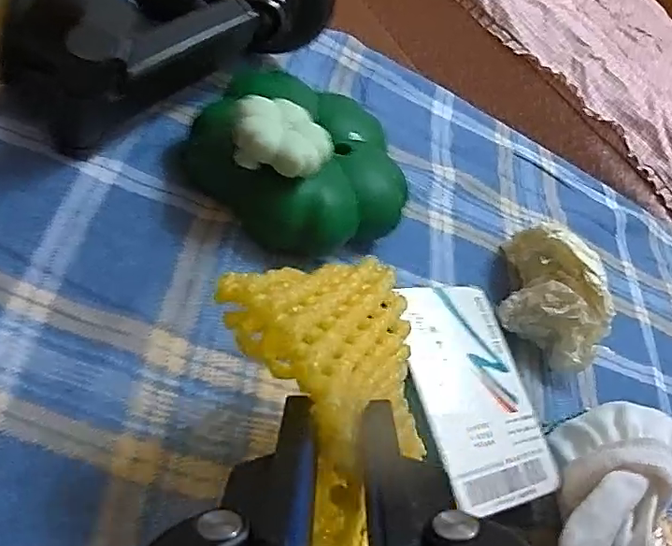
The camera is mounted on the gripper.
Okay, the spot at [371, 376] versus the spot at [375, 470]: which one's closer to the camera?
the spot at [375, 470]
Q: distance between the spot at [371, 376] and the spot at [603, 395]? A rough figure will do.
18 centimeters
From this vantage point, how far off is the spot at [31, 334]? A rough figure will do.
16 centimeters
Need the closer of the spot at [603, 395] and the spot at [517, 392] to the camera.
the spot at [517, 392]
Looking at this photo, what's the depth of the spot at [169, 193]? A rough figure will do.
21 centimeters
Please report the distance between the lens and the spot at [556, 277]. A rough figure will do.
25 centimeters
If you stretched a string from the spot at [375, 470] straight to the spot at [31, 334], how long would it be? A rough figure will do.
12 centimeters
